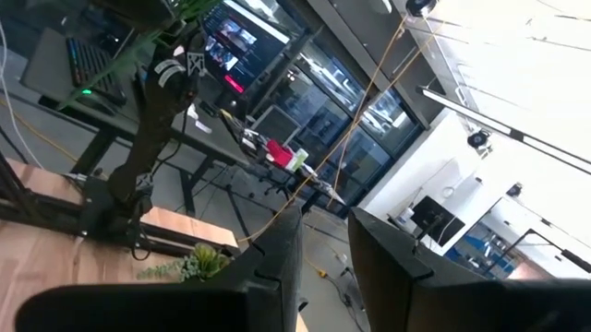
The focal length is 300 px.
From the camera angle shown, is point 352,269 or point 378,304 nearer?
point 378,304

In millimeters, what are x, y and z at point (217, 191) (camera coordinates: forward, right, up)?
(3255, -919, -279)

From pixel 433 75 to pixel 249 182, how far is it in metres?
3.203

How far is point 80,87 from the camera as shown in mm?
930

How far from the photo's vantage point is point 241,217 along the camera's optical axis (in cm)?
316.1

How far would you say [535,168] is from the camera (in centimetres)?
402.6

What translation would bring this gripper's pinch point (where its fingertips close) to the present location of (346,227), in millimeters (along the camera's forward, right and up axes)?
(5158, 787, -1068)

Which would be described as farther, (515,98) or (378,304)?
(515,98)

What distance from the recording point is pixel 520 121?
389.0 cm

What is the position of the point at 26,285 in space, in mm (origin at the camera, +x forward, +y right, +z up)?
(461, -431, -188)

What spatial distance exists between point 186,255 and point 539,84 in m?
3.904

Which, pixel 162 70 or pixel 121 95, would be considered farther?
pixel 121 95

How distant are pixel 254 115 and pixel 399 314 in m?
4.113

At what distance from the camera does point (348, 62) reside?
13.347 ft

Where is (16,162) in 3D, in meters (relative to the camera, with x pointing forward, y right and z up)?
(0.634, -0.616, 0.007)

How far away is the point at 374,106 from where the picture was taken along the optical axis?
14.613 ft

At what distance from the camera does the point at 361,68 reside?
4.153 metres

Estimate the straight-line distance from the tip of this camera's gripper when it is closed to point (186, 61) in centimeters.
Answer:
45.4

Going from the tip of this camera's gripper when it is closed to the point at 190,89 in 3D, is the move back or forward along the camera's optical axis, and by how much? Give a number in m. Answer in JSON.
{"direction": "forward", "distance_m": 0.388}

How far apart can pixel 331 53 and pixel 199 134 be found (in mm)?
3188

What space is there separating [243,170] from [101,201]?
3432mm

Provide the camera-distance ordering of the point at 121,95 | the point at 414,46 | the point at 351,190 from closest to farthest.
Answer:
the point at 121,95
the point at 414,46
the point at 351,190

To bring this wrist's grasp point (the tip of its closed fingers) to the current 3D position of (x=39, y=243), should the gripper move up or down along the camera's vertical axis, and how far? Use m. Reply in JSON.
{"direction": "down", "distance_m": 0.121}

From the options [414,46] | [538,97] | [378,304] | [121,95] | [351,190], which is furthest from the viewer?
[351,190]

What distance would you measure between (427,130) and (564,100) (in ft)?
6.230

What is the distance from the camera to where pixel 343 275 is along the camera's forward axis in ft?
12.210

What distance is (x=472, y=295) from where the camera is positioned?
42 mm
